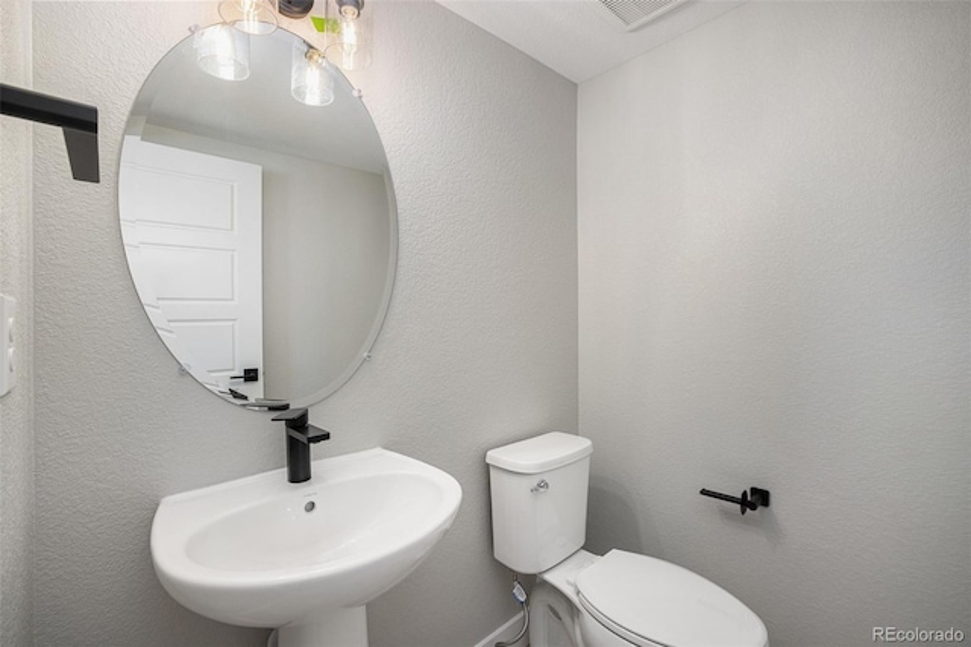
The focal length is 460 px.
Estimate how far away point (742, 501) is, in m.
1.48
